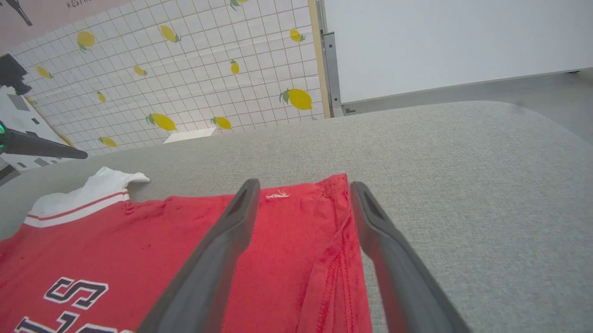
which is deeper the red hem at x=320, y=241 or the lemon-patterned tiled wall at x=185, y=69 lemon-patterned tiled wall
which is deeper the spot at pixel x=77, y=176 or the spot at pixel x=512, y=35 spot at pixel x=512, y=35
which is deeper the spot at pixel x=230, y=218 or the spot at pixel x=147, y=163 spot at pixel x=147, y=163
which is deeper the spot at pixel x=40, y=200 or the spot at pixel x=303, y=205 spot at pixel x=40, y=200
Please estimate how far the lemon-patterned tiled wall at x=185, y=69 lies from the spot at pixel x=77, y=176. Measure in meters. 0.564
